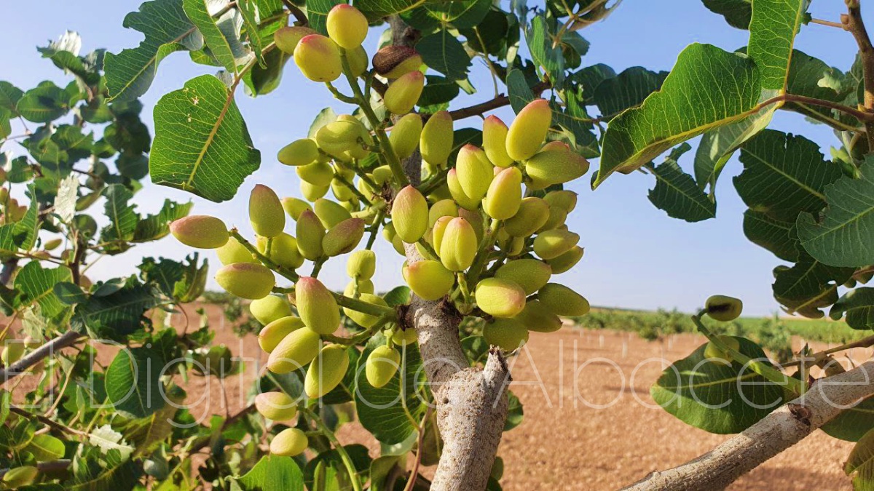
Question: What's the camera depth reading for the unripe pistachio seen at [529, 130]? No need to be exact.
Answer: ~27 cm

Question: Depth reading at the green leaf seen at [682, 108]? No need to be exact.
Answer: ~24 cm

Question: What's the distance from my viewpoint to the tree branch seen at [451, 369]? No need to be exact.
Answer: ~26 cm

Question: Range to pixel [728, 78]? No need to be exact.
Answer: ~25 cm

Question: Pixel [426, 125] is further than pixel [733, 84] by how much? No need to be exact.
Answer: ~6 cm

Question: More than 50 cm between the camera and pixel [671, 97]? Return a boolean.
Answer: false

